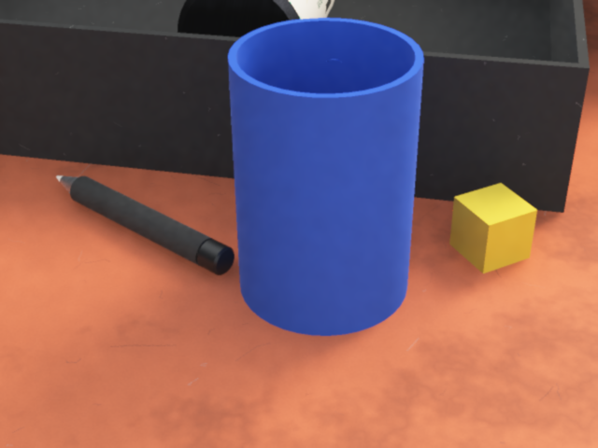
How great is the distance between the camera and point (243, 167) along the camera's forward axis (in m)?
0.355

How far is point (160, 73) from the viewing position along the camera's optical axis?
45.5 centimetres

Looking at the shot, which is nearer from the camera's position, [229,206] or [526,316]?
[526,316]

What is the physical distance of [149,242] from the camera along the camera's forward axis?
0.433 m

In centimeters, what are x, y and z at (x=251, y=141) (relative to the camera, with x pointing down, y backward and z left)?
(-3.0, -34.2, 1.7)

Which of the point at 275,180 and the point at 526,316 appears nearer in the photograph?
the point at 275,180

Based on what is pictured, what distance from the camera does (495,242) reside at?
405 millimetres

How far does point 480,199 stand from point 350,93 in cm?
11.7

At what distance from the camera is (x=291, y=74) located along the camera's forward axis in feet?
1.268

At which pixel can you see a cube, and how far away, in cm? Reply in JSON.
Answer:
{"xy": [492, 227], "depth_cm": 39.9}

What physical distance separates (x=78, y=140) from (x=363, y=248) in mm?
197

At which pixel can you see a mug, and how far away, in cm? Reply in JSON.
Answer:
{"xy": [324, 171], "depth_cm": 33.5}

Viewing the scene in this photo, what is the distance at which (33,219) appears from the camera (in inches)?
17.70

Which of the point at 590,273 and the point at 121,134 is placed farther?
the point at 121,134

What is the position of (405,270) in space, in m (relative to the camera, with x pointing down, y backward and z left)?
(0.019, -0.388, -0.044)

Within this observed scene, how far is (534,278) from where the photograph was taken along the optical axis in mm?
408

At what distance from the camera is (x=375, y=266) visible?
1.198ft

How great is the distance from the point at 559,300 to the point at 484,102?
0.316 feet

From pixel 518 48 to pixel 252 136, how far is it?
1.049ft
